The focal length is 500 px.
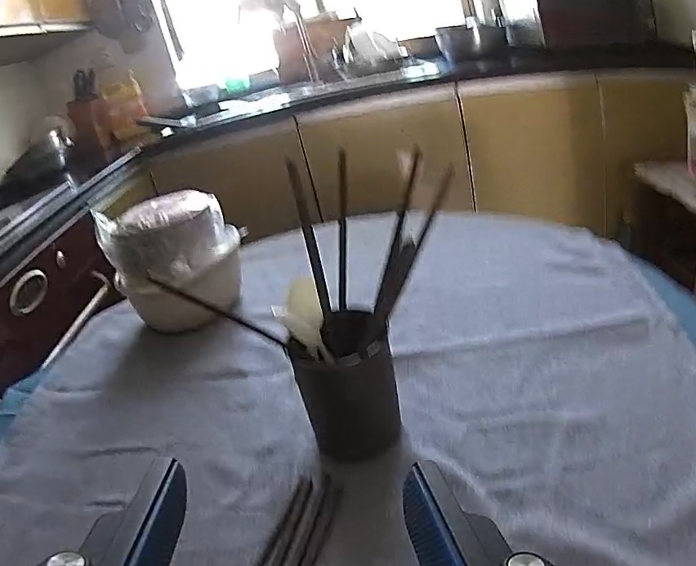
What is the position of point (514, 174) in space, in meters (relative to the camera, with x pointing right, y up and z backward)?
(0.463, 0.305, -1.319)

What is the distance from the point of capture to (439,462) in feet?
1.218

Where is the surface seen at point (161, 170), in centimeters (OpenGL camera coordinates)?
(-50.0, 31.7, -128.2)

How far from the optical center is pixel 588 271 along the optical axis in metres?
0.573

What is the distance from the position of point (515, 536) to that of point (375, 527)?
10.1 cm

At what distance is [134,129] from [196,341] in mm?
1389

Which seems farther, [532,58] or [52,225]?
[532,58]

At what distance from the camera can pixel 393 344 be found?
0.527m

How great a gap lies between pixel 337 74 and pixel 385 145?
438mm

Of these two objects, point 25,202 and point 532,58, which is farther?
point 532,58

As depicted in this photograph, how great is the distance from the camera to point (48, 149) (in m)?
1.369

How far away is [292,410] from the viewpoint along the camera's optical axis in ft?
1.521

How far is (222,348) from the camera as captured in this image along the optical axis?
0.586 meters

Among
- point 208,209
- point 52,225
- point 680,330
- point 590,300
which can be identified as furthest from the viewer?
point 52,225

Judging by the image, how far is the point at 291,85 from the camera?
1659 millimetres

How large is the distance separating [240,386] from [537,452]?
306mm

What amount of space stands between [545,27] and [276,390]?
1.358 metres

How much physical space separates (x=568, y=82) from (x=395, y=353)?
42.79 inches

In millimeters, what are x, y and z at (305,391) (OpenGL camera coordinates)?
(-32, -83, -375)

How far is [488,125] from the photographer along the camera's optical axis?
4.136 ft

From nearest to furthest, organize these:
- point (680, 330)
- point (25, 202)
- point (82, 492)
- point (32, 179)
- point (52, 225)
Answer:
point (82, 492) < point (680, 330) < point (52, 225) < point (25, 202) < point (32, 179)

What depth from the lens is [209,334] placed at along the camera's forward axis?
0.619 m
